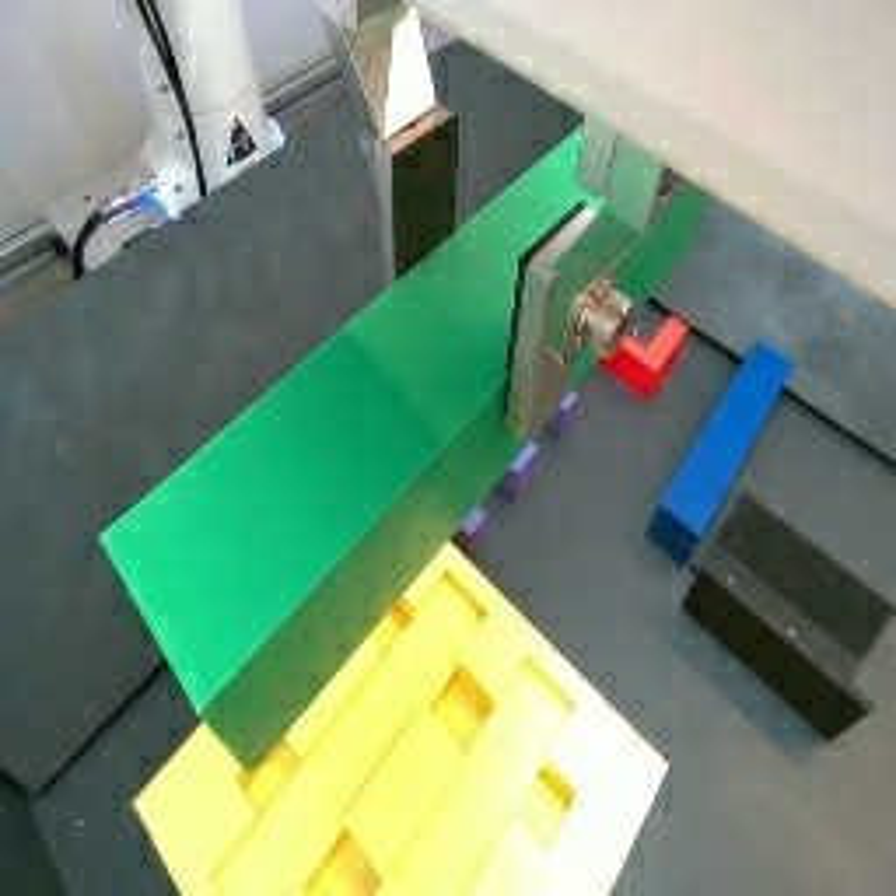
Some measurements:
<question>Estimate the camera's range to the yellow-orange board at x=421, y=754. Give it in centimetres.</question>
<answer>About 33.7 cm</answer>
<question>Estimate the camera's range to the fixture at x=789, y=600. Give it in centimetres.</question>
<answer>About 43.6 cm</answer>
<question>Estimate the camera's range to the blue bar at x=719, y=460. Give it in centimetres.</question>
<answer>About 46.7 cm</answer>
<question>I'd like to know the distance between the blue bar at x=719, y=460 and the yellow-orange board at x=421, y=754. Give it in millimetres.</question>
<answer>About 313 mm</answer>
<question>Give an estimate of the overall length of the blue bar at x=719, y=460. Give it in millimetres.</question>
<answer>About 200 mm</answer>
